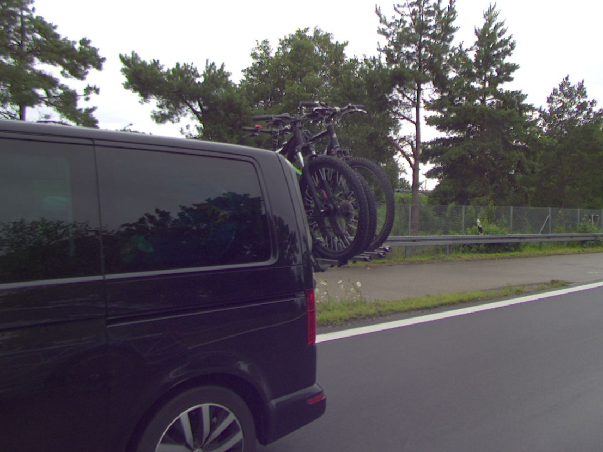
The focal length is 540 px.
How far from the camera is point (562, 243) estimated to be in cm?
2350

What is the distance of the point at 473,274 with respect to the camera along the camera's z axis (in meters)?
13.7

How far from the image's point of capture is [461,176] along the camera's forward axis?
27.0 metres

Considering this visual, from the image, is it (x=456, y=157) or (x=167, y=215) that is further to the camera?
(x=456, y=157)

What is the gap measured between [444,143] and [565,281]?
55.0 ft

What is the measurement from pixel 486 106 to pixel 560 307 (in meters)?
18.9

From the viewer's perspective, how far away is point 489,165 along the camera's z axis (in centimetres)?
2664

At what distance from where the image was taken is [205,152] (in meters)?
2.77

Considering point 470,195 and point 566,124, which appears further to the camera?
point 566,124

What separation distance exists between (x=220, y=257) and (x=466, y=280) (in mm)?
10719

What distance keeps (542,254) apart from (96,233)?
20.4 meters

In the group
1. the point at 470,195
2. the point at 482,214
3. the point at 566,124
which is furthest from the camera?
the point at 566,124

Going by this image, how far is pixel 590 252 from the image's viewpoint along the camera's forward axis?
21489mm

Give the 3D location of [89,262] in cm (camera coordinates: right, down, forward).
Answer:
(-89, 15, 232)

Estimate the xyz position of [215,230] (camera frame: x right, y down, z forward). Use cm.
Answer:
(-42, 2, 270)

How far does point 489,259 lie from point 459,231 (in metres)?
2.70

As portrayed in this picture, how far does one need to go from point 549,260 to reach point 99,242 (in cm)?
1778

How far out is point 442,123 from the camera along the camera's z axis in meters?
26.7

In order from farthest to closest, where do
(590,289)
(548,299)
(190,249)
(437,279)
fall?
(437,279) > (590,289) > (548,299) > (190,249)

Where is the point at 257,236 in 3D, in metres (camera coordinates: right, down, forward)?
(-0.23, 0.05, 2.82)

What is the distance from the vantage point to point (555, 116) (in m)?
33.1

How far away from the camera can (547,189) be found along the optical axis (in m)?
34.2

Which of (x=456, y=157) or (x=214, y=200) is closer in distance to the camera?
(x=214, y=200)
